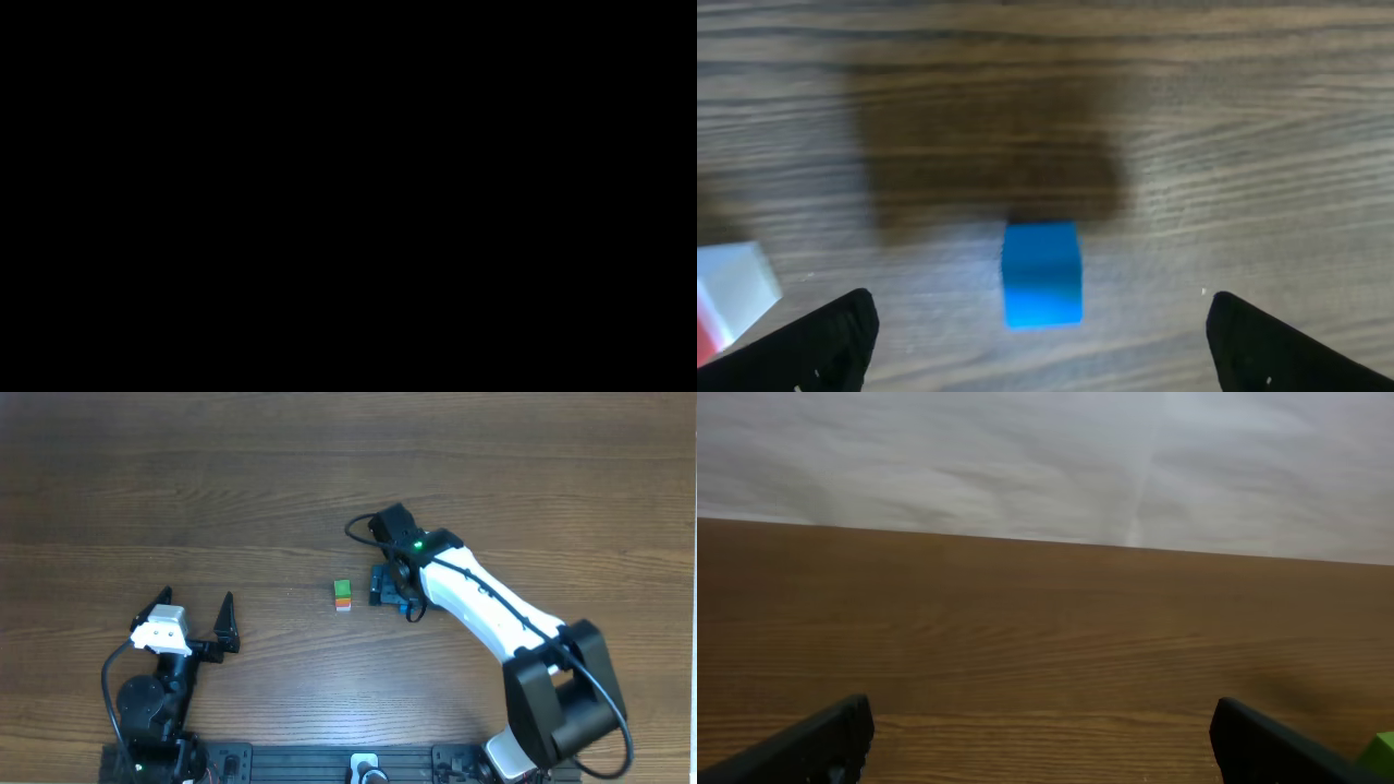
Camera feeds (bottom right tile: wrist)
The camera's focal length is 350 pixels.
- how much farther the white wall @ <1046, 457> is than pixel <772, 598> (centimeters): 16.6
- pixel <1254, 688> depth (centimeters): 37.2
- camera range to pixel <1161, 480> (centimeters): 61.0
